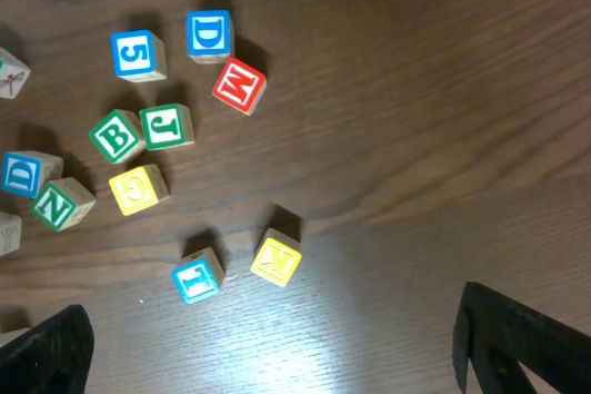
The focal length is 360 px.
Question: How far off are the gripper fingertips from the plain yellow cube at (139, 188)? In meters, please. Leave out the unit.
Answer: 0.205

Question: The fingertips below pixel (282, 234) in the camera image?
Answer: yes

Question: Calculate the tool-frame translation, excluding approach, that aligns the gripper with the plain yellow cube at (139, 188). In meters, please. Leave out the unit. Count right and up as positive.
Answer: -0.095, -0.040

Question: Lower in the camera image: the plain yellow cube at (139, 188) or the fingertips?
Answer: the fingertips

